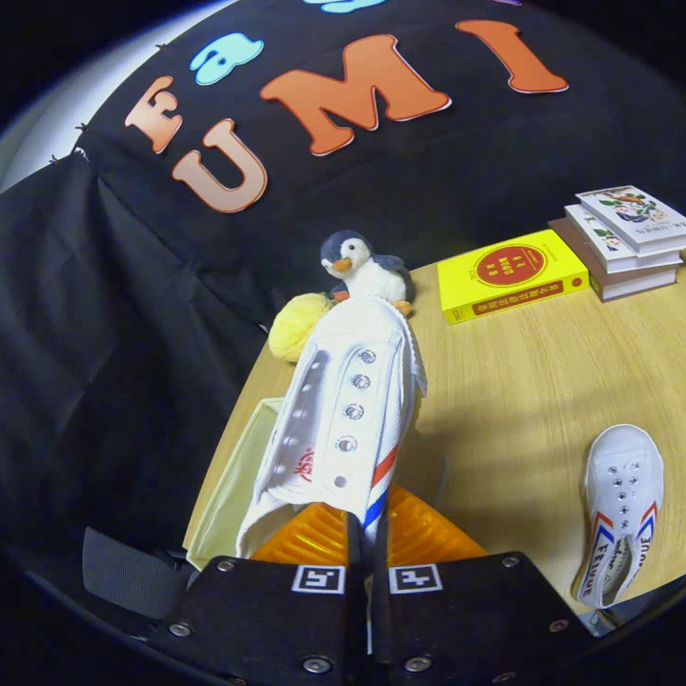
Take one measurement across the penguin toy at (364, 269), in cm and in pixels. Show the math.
Real size: about 19.0 cm
Edge pixels: (321, 259), (412, 281)
Apparent size = sqrt((412 - 321)^2 + (281 - 259)^2) = 94 px
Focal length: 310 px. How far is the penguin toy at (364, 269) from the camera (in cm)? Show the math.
Distance from the camera = focal length * real size / apparent size = 310 * 19.0 / 94 = 62.7 cm
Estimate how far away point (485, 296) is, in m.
0.492
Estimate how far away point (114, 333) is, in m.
0.839
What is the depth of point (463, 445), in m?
0.375
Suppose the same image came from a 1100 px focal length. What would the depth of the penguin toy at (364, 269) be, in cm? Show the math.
Distance from the camera = focal length * real size / apparent size = 1100 * 19.0 / 94 = 222.3 cm
